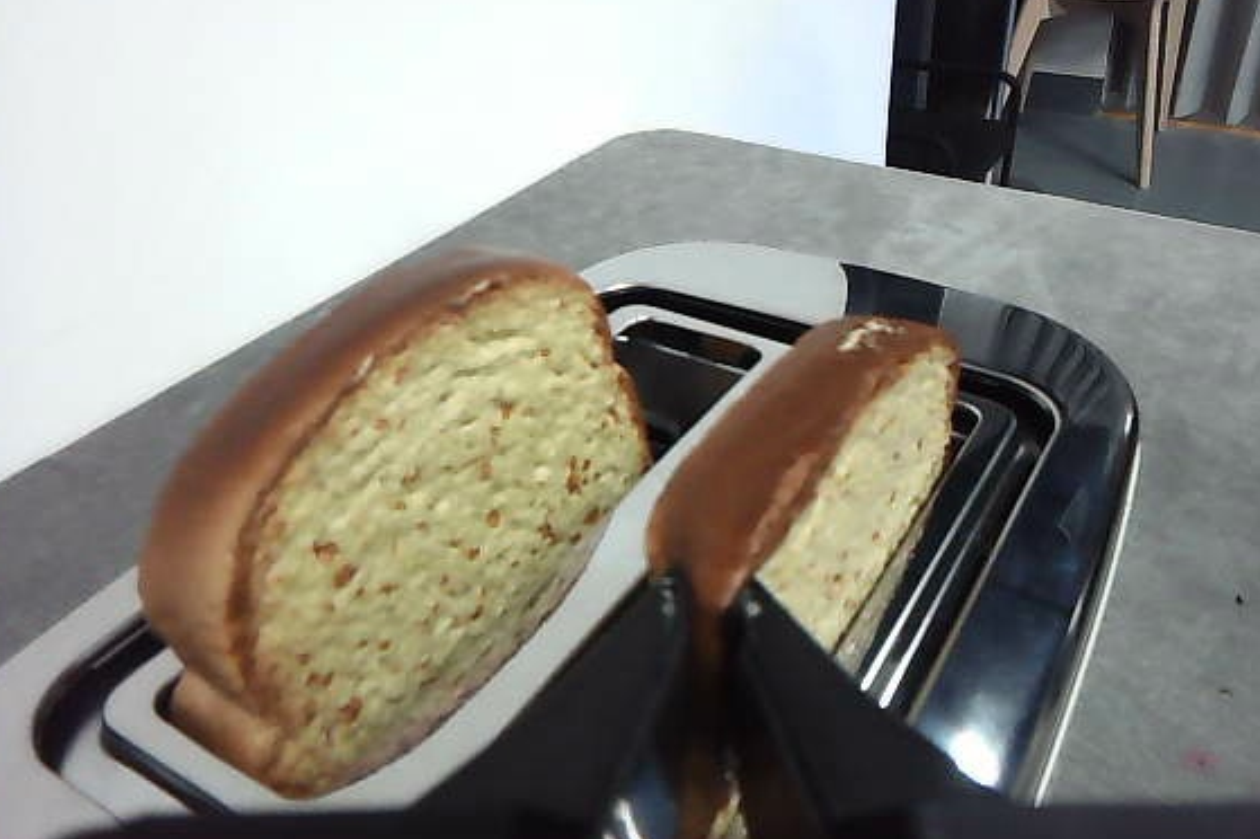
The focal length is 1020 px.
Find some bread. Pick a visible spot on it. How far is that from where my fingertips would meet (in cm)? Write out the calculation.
Where the fingertips would meet: at (708, 609), depth ≈ 13.3 cm
Bread: at (384, 513), depth ≈ 16.9 cm
Ahead = object depth − fingertip depth = 16.9 − 13.3 = 3.6 cm
Right of the fingertips ≈ -5.3 cm
Down from the fingertips ≈ -0.9 cm
Total distance = √(ahead² + right² + down²) = √(3.6² + (-5.3)² + (-0.9)²) = 6.5 cm
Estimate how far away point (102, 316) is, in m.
0.537
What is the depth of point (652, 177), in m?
0.822
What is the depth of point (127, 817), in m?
0.147
